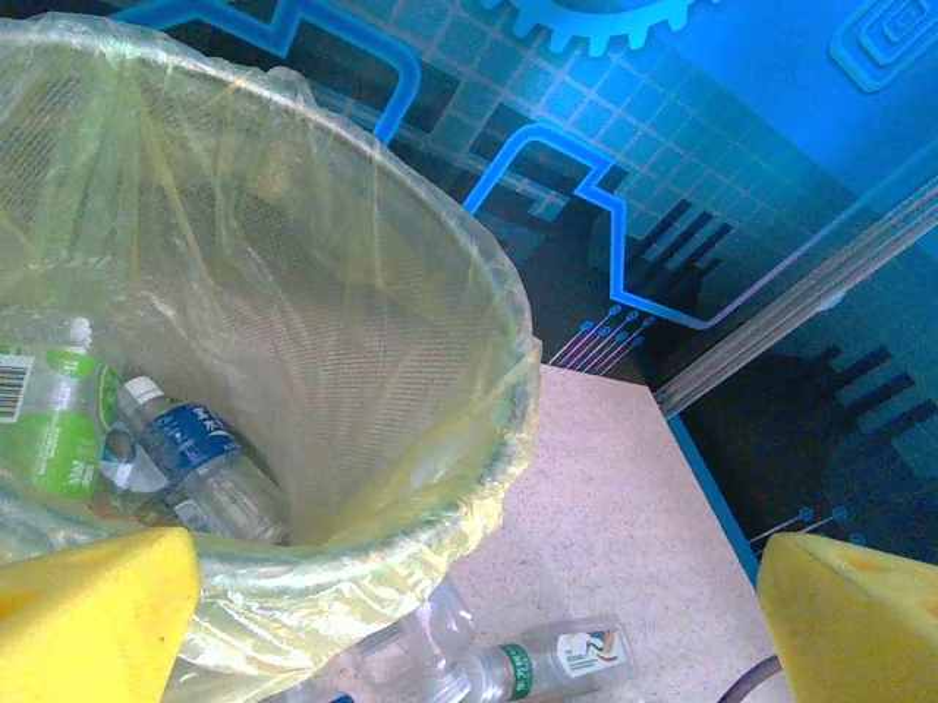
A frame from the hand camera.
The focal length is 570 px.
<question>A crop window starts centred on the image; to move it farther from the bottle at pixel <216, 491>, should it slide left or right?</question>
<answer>right</answer>
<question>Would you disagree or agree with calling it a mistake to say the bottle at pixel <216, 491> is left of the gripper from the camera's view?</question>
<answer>disagree</answer>
